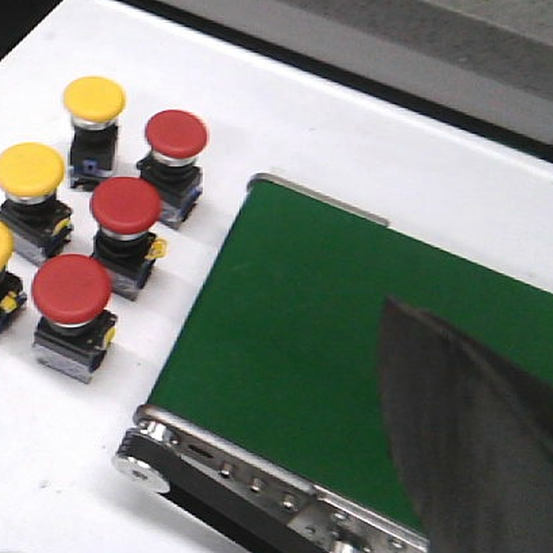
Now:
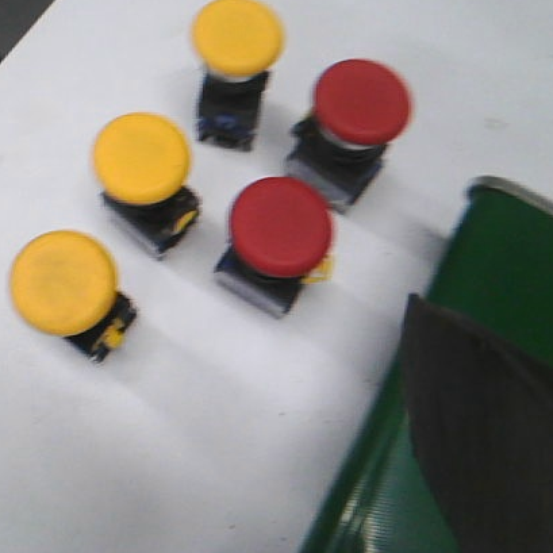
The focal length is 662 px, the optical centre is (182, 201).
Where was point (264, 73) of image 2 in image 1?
[114, 126]
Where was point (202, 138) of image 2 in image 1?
[74, 185]
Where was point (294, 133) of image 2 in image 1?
[137, 167]
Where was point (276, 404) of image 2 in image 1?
[135, 358]
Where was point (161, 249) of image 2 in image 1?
[43, 254]
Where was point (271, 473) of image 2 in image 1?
[133, 405]
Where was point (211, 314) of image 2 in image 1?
hidden
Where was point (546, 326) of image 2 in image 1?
[298, 254]
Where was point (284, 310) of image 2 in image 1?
[137, 284]
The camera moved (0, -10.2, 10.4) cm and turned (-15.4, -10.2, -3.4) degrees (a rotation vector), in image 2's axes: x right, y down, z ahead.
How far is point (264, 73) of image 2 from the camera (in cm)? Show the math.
In image 1: (114, 126)
Lens distortion: small
With the camera's turn undone = (114, 126) rotated by (15.4, 10.2, 3.4) degrees = (243, -65)
Shift in y = -65 - 73 = -138 px
Pixels from centre = -65 - 201 = -266 px
Depth = (focal length * move down - pixels from centre * move ahead) / shift = (662 * (-10.2) - (-266) * 10.4) / (-138) = (-6752.4 - (-2766.4)) / (-138) = -3986 / (-138) = 28.9 cm
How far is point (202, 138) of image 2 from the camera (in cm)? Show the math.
In image 1: (74, 185)
Lens distortion: small
With the camera's turn undone = (74, 185) rotated by (15.4, 10.2, 3.4) degrees = (198, -1)
Shift in y = -1 - 138 = -139 px
Pixels from centre = -1 - 201 = -202 px
Depth = (focal length * move down - pixels from centre * move ahead) / shift = (662 * (-10.2) - (-202) * 10.4) / (-139) = (-6752.4 - (-2100.8)) / (-139) = -4651.6 / (-139) = 33.5 cm
